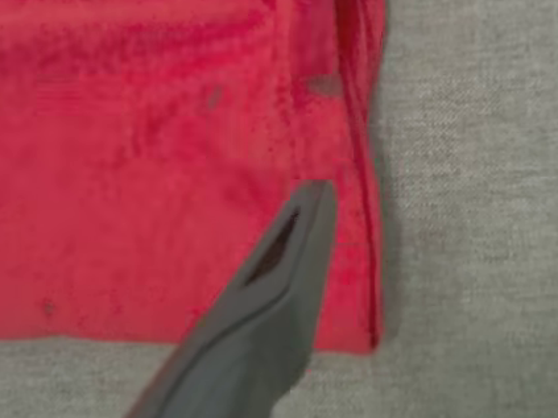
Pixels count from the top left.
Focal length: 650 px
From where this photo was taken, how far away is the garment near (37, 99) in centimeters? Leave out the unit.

18.6

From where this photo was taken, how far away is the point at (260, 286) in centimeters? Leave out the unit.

8.8

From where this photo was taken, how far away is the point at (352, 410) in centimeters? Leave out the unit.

14.7

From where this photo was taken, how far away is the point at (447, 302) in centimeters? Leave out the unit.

14.2

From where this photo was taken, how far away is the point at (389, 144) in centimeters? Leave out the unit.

15.1

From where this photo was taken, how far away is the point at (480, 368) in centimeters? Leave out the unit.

13.7

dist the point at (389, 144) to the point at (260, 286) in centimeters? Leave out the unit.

7.4

